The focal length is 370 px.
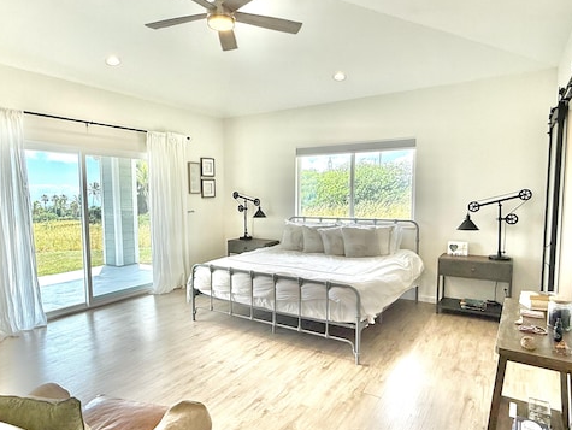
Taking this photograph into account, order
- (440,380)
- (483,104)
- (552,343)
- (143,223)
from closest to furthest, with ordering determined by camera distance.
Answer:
(552,343), (440,380), (483,104), (143,223)

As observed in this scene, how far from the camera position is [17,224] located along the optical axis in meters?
3.65

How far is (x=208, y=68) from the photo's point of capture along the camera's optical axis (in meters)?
4.31

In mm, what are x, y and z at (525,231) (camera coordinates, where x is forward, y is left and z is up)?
(4152, -2625, -191)

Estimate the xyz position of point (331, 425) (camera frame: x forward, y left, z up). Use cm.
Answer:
(223, -27, -128)

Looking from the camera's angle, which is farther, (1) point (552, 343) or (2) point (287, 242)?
(2) point (287, 242)

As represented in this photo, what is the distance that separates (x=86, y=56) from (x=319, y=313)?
11.0 feet

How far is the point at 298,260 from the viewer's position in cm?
423

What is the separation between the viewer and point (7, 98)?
145 inches

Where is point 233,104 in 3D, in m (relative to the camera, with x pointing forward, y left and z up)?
(5.56, 0.79, 1.63)

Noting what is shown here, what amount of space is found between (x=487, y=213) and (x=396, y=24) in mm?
2352

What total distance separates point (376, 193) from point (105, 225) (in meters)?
3.57

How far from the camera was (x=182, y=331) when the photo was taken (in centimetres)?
373

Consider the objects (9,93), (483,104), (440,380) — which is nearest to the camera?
(440,380)

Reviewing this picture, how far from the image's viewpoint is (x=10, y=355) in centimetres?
319

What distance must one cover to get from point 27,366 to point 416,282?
13.2ft

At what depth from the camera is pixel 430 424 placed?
88.3 inches

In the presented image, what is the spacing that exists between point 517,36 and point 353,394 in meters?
3.11

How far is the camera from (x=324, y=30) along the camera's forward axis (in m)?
3.51

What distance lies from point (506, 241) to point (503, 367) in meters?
3.10

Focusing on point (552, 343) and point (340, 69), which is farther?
point (340, 69)

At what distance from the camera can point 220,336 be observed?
11.8 ft

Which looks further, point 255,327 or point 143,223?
point 143,223
